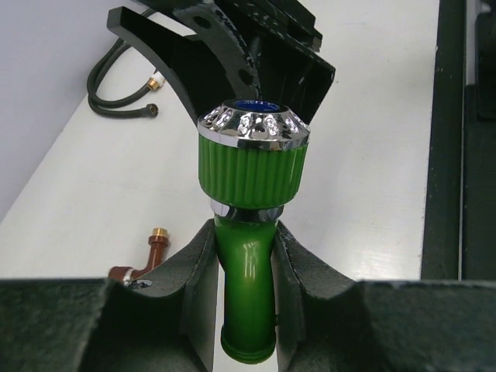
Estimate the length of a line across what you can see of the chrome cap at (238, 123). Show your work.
Physical size ≈ 3.8 cm
Edges: (198, 121), (309, 128)
Apparent size = sqrt((309 - 198)^2 + (128 - 121)^2) = 111 px
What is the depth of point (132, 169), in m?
0.52
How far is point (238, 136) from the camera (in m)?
0.09
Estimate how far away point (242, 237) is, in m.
0.11
